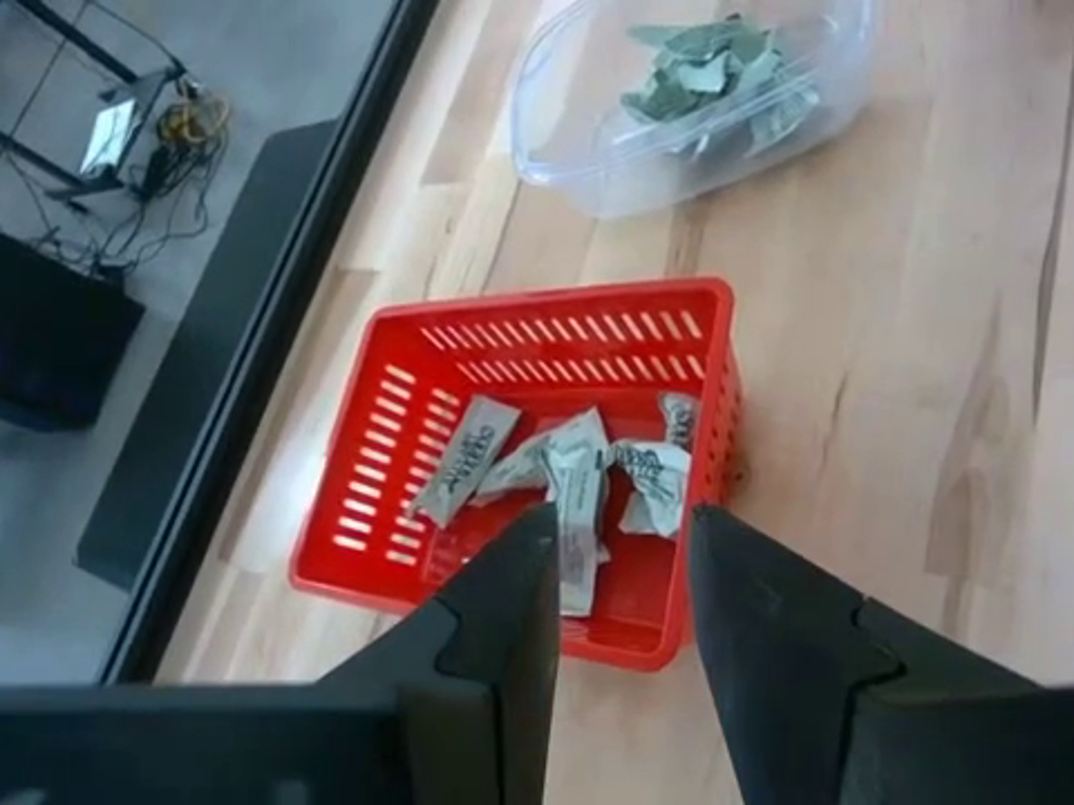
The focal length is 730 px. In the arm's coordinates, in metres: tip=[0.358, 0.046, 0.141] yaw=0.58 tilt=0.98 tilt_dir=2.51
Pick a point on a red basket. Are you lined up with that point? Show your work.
Red basket: at (560, 349)
Going straight down, the gripper lands at: (809, 686)
Offset right in the image ~ -0.062 m
Offset up in the image ~ 0.118 m
Image right, in the arm's axes = (cos(yaw), sin(yaw)) = (cos(0.58), sin(0.58)) = (0.836, 0.548)
Image up, in the arm's axes = (-sin(yaw), cos(yaw)) = (-0.548, 0.836)
Move = offset right * image right + offset up * image up = -0.062 * (0.836, 0.548) + 0.118 * (-0.548, 0.836) = (-0.116, 0.065) m
Target = tip + move = (0.358, 0.046) + (-0.116, 0.065) = (0.242, 0.111) m
Length of the move = sqrt((-0.116)**2 + 0.065**2) = 0.133 m
Lined up (within 0.02 m)? 0.133 >= 0.02, so no
